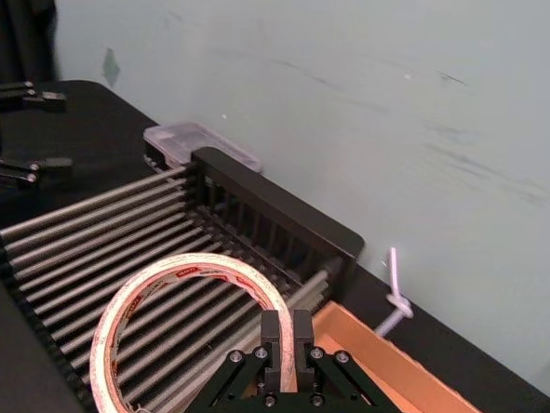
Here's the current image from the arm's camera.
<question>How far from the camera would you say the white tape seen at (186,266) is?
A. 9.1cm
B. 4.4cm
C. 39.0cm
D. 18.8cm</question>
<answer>D. 18.8cm</answer>
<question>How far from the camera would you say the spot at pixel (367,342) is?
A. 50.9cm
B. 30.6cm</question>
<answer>B. 30.6cm</answer>
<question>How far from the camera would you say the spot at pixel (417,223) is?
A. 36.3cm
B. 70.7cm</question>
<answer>A. 36.3cm</answer>
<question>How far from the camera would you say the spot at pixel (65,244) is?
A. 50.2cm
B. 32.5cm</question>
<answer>B. 32.5cm</answer>
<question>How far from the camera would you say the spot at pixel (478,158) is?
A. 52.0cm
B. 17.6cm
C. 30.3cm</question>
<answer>C. 30.3cm</answer>
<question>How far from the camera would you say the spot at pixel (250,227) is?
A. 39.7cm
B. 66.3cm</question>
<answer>A. 39.7cm</answer>
